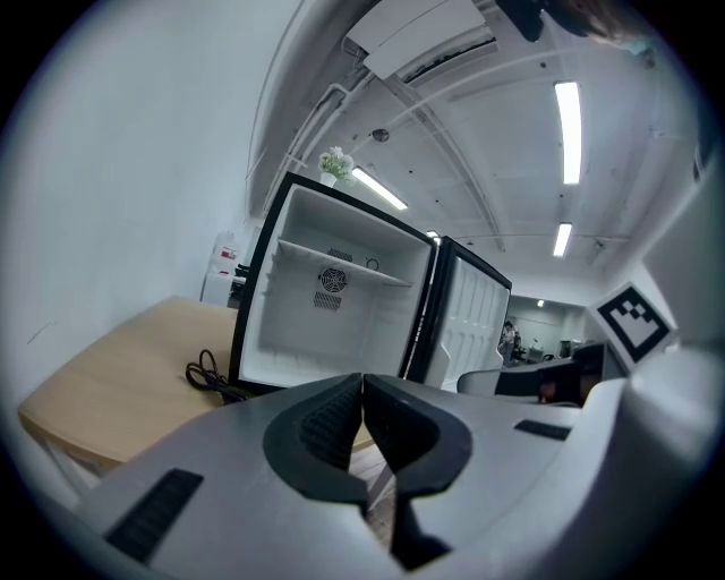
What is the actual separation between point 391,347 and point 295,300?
325 mm

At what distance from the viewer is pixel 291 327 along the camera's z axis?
0.512m

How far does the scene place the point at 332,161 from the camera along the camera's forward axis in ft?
1.881

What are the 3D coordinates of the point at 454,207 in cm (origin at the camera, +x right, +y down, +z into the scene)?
(232.9, -209.3, 380.7)

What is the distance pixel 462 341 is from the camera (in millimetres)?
465

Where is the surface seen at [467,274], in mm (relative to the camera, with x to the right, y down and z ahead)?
(302, -44, 452)

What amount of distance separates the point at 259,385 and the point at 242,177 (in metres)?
2.486

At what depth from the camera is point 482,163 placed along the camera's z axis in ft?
7.067

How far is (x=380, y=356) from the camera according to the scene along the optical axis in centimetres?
50.9

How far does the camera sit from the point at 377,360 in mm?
513

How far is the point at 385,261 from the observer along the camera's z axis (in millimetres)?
625

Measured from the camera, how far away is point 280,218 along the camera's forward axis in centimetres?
31.0

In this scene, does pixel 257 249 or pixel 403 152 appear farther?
pixel 403 152

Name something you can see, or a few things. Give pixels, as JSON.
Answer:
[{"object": "shelf", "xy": [341, 264]}]

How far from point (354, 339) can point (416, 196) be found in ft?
14.424

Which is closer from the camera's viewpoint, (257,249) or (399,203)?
(257,249)

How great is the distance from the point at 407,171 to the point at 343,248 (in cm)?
368.6

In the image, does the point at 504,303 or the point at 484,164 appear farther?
the point at 484,164
